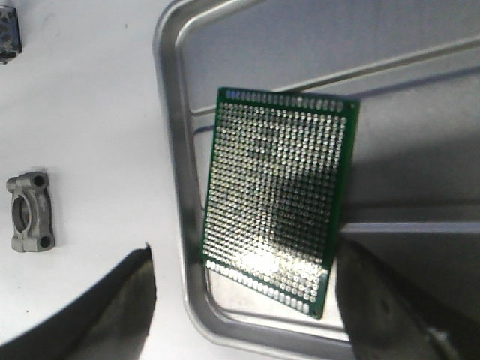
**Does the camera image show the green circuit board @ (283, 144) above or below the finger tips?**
above

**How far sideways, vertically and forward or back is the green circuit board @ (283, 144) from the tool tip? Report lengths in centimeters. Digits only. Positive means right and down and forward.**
(+1.4, -3.2, +3.5)

